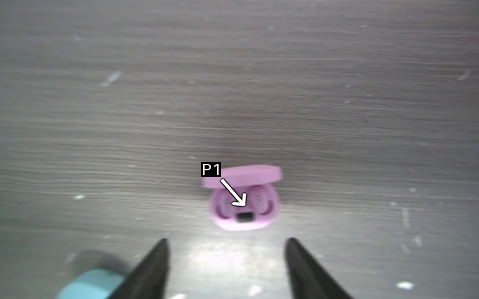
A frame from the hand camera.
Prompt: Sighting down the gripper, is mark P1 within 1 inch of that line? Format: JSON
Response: {"result": true}

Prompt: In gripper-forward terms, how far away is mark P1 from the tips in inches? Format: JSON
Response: {"result_in": 1.7}

